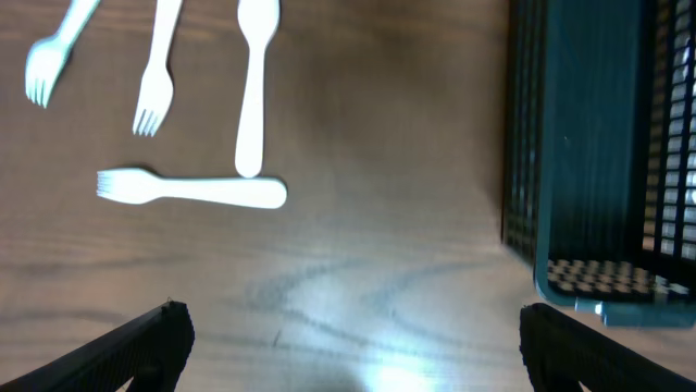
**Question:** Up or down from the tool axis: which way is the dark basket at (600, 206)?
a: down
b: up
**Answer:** a

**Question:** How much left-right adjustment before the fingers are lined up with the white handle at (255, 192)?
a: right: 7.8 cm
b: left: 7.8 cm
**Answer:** b

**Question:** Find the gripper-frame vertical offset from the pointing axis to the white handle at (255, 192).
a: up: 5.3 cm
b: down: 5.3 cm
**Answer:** b

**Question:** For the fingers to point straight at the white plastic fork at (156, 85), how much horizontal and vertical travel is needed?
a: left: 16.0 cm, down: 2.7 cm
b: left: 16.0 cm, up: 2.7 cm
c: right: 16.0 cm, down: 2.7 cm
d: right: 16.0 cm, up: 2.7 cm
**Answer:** b

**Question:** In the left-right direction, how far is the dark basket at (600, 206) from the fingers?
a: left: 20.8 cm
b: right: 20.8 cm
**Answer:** b

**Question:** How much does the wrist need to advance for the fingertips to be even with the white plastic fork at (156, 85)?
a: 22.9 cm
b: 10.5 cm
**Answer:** a

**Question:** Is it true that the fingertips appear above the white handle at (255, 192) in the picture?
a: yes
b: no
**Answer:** b

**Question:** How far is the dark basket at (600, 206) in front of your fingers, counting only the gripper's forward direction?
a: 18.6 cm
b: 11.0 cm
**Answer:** a

